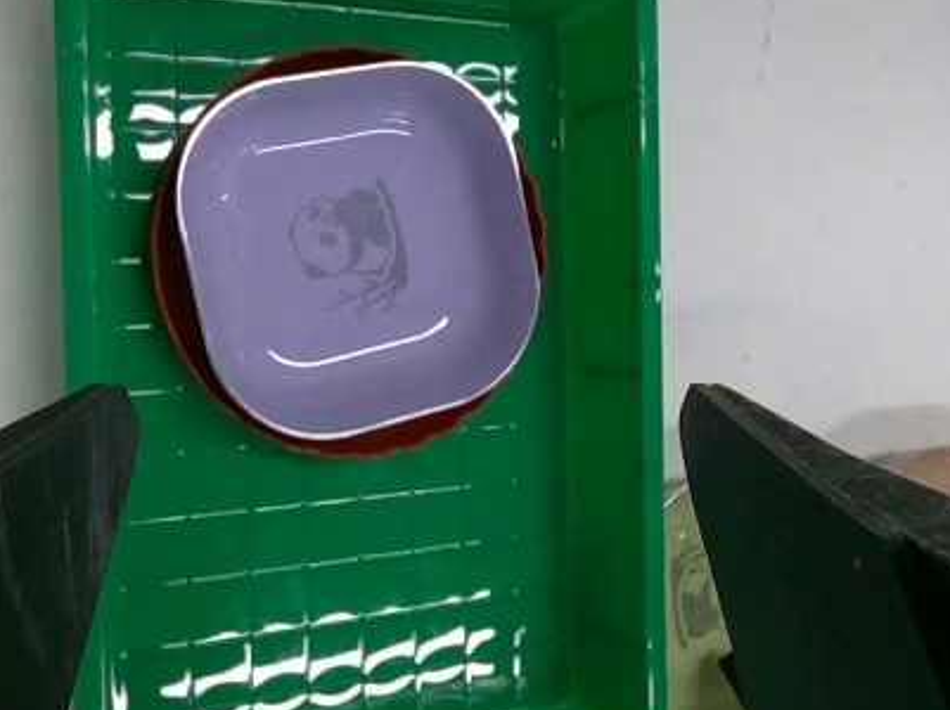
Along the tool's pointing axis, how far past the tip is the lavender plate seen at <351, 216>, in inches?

7.6 inches

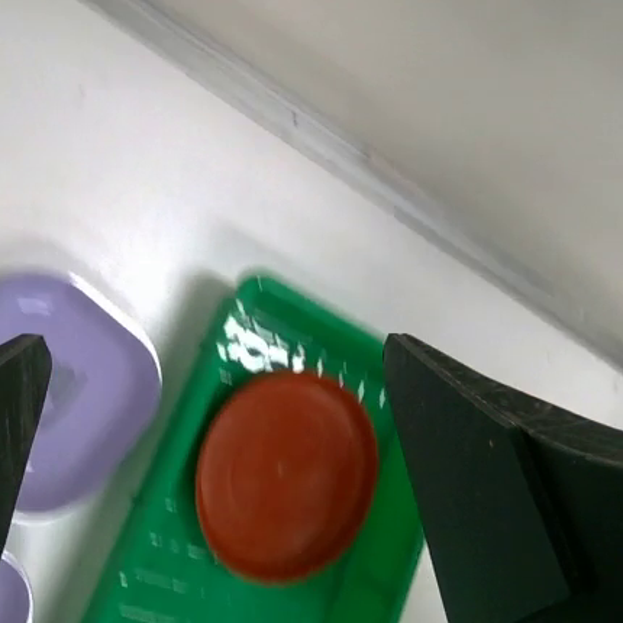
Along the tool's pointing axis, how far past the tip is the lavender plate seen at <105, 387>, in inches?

4.8 inches

